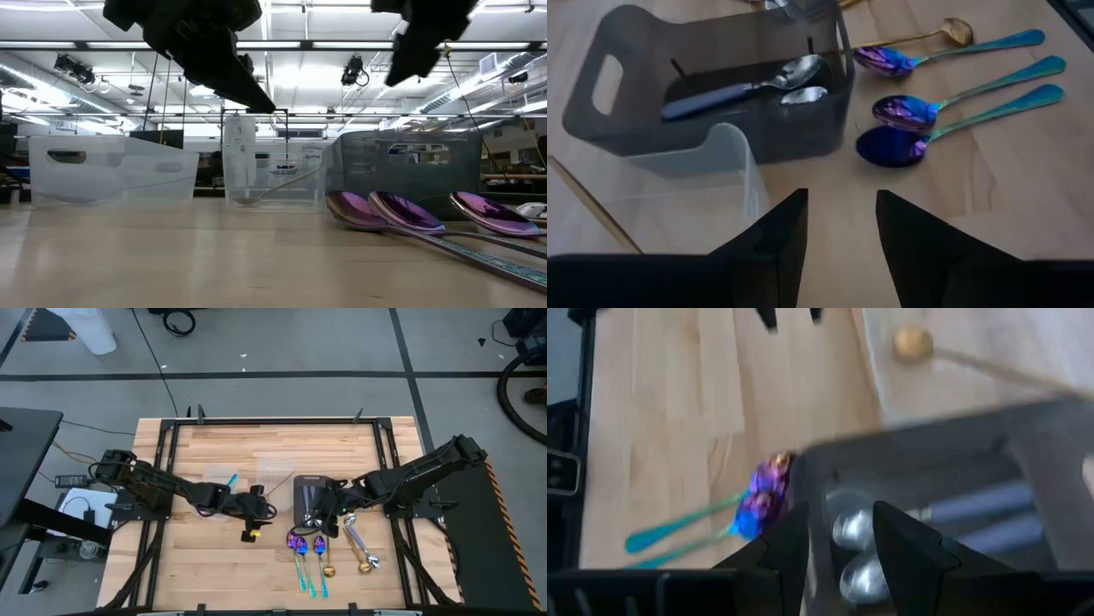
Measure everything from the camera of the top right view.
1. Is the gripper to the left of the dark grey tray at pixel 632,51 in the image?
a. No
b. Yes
a
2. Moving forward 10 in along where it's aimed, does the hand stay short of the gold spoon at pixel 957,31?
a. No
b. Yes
a
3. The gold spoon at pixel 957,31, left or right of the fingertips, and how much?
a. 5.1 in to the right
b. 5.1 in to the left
a
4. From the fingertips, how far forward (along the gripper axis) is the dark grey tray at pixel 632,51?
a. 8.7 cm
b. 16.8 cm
b
